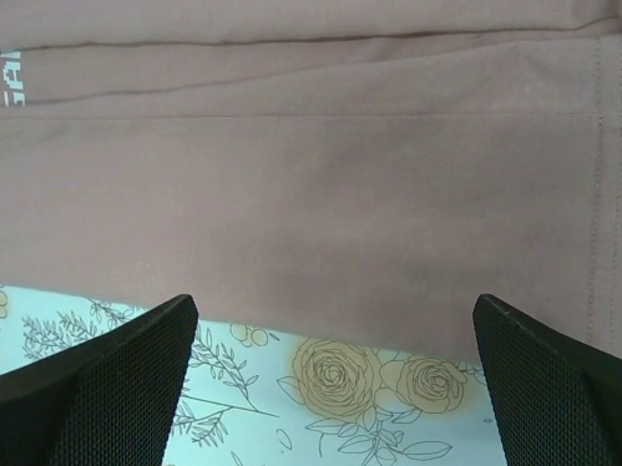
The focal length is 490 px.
point x=414, y=15 camera range - 6.8 inches
lens-to-point x=16, y=36 distance - 9.5 inches
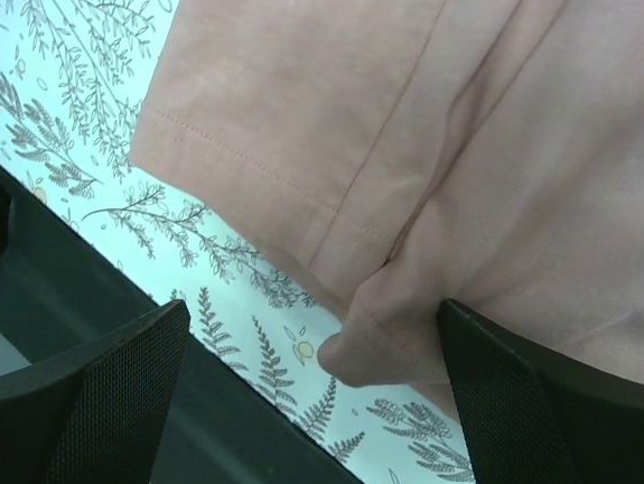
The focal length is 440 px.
point x=373, y=231 camera range - 6.2 inches
lens-to-point x=37, y=378 distance - 3.2 inches
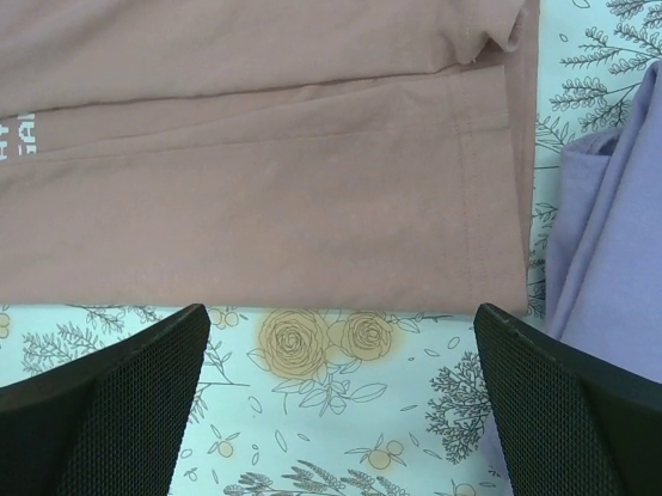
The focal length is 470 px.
point x=584, y=121 camera range - 8.6 inches
lens-to-point x=416, y=232 distance - 9.4 inches
